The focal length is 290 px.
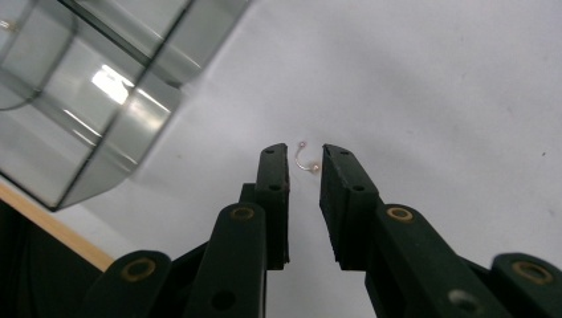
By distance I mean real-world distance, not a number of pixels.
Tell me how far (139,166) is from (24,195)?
6.6 cm

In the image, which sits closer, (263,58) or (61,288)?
(263,58)

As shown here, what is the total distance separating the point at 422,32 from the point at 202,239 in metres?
0.15

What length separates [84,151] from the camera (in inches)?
5.71

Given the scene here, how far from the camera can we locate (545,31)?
128mm

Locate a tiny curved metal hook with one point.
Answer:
(316,167)

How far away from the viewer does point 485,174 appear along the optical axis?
0.453ft

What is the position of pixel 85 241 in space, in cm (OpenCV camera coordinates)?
(-10.4, 4.5, 15.3)

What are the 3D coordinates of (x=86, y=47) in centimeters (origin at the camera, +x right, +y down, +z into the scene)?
(-9.3, -5.4, 13.7)

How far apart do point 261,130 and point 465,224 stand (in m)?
0.11

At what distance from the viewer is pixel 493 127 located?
135 mm

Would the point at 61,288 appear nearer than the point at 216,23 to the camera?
No

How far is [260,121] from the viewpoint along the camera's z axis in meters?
0.14

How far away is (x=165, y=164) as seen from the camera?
0.475ft

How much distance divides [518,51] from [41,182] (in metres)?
0.24

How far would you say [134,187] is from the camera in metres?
0.15

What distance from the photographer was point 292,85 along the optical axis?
0.14 metres

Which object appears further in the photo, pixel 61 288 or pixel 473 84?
pixel 61 288
